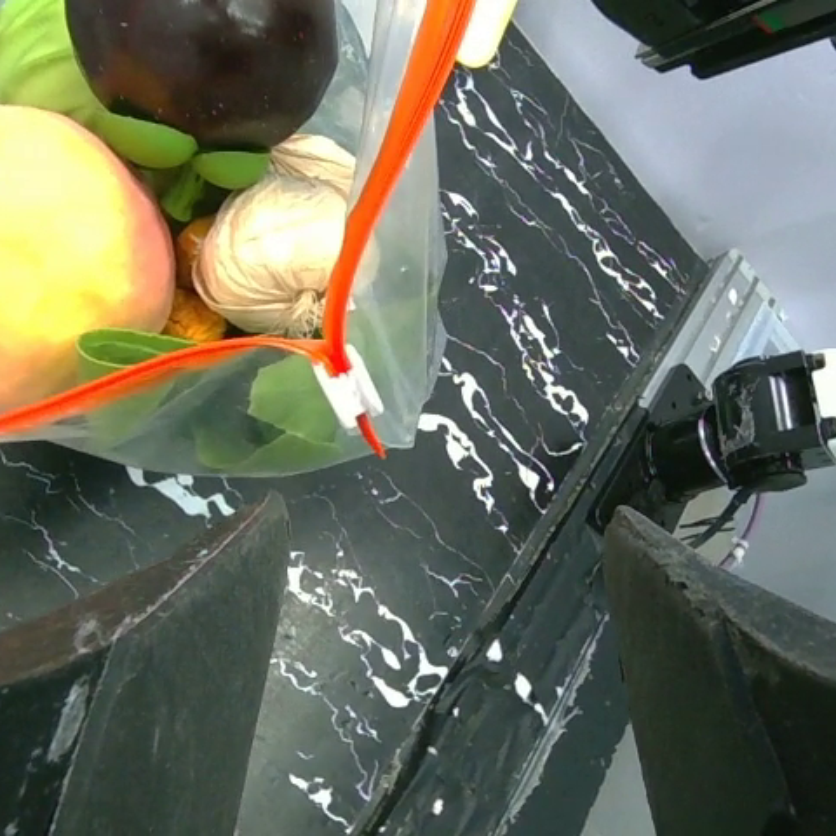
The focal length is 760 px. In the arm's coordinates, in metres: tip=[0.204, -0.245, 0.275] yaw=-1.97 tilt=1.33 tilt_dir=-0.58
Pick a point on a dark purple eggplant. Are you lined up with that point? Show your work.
Dark purple eggplant: pixel (216, 68)
Going straight down, the gripper lands at: (113, 640)
Error right in the image: about -0.053 m (as if seen from straight overhead; perspective puts the point's pixel right of the landing spot)
Error up in the image: about 0.105 m
Image right, in the arm's axes = (cos(yaw), sin(yaw)) = (cos(-1.97), sin(-1.97)) = (-0.389, -0.921)
Image up, in the arm's axes = (-sin(yaw), cos(yaw)) = (0.921, -0.389)
Move = error right * image right + error up * image up = -0.053 * (-0.389, -0.921) + 0.105 * (0.921, -0.389) = (0.117, 0.008) m
Goal = tip + move = (0.204, -0.245) + (0.117, 0.008) = (0.321, -0.237) m
Length of the move = sqrt(0.117^2 + 0.008^2) = 0.117 m
Lined up (within 0.02 m)? 0.117 >= 0.02, so no
